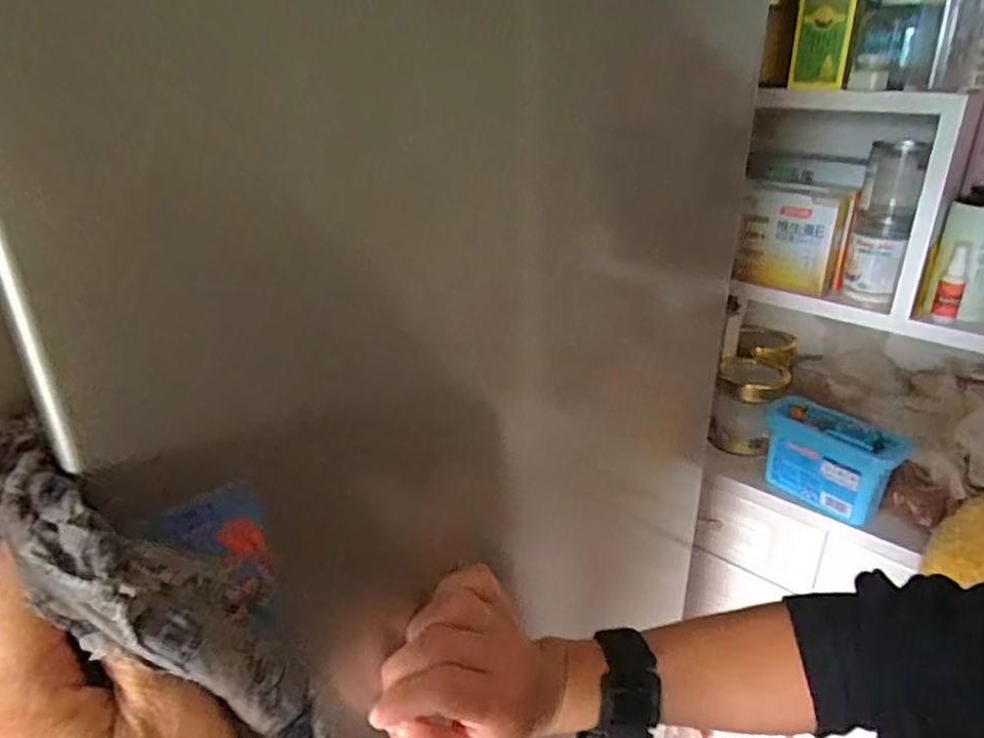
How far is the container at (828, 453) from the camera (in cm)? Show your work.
Endpoints: (767, 408), (898, 468)
Actual size: about 19.9 cm
Size in the image = sqrt((898 - 767)^2 + (468 - 408)^2) = 144 px
Focal length: about 640 px
Distance = focal length * actual size / size in the image = 640 * 19.9 / 144 = 88.4 cm
